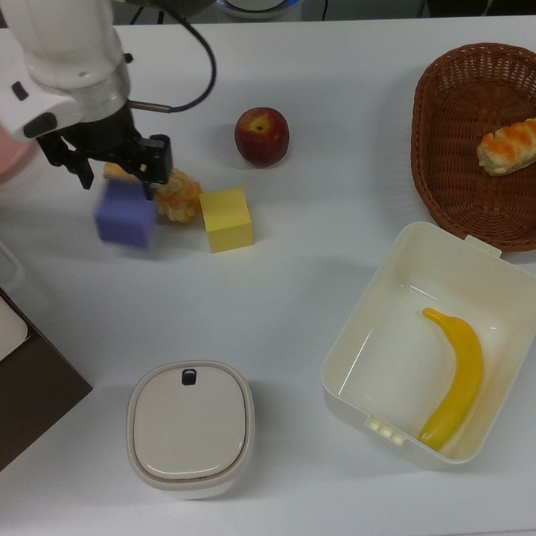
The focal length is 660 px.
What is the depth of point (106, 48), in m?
0.58
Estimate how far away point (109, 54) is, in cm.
58.4
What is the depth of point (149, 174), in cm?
75.3
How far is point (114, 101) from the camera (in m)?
0.62
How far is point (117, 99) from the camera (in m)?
0.62
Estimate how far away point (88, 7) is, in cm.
52.5
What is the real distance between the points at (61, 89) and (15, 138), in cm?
6.3
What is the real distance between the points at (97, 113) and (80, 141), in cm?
5.8
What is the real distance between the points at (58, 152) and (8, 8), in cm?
24.2
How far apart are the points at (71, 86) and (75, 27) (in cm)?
6.5
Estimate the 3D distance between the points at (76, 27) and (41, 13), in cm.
2.8
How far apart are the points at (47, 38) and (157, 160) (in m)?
0.20
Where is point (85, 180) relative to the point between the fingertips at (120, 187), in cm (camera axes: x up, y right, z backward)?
0.6, -3.5, 1.8
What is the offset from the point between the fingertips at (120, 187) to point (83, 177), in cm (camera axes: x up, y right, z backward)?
0.8, -3.6, 2.7
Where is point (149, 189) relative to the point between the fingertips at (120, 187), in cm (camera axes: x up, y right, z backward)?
-0.6, 4.1, 2.6
